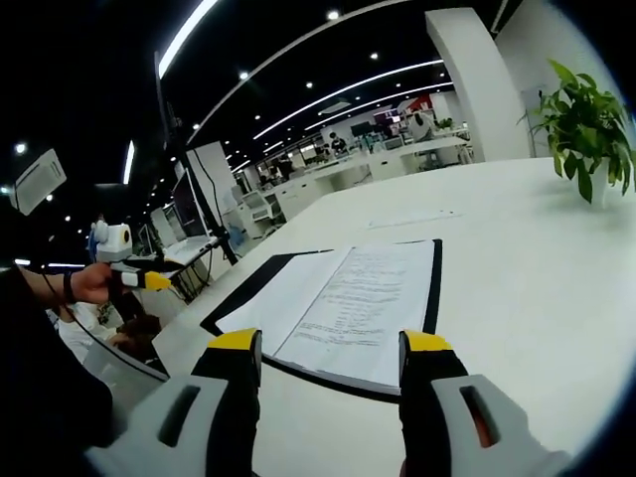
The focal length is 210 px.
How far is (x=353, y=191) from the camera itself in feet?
3.568

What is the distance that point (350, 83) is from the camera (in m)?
3.999

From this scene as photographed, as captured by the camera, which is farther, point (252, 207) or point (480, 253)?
point (252, 207)

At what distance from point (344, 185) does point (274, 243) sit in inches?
115.31

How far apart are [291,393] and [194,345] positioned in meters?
0.286

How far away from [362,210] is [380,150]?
2.966 metres

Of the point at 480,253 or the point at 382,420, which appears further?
the point at 480,253

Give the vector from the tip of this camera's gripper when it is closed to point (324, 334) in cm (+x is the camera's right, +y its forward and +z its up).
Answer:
(-0.6, 14.6, -6.3)

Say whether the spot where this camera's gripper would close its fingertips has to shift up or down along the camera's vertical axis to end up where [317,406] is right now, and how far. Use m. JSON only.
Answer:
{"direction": "down", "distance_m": 0.119}

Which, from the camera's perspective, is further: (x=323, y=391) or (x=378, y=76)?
(x=378, y=76)

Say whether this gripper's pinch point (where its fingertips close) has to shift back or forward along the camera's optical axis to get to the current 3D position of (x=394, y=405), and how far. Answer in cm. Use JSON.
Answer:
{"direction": "forward", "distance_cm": 2.9}

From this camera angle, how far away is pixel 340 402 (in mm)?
179

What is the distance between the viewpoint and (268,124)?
4881 mm

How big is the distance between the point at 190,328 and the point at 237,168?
5.677 meters

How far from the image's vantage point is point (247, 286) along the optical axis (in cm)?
52.1

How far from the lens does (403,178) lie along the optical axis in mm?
975

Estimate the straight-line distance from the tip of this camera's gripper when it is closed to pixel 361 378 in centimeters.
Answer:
10.4

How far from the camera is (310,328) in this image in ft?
0.961

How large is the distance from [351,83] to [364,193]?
15.543 feet

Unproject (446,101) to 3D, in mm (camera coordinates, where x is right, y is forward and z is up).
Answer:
(4016, 4954, 4710)

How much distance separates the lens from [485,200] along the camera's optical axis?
1.466 feet

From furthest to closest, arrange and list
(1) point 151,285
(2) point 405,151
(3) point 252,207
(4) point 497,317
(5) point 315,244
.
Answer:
(3) point 252,207, (2) point 405,151, (5) point 315,244, (1) point 151,285, (4) point 497,317

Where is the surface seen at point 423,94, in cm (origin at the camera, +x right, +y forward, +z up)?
(328.6, 519.2, 498.6)

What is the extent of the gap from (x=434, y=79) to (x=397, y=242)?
728.7 centimetres

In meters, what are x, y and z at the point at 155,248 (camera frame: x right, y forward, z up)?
(-1.219, 1.145, -0.039)

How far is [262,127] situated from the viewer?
16.084 feet

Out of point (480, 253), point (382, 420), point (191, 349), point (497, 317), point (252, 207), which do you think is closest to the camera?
point (382, 420)
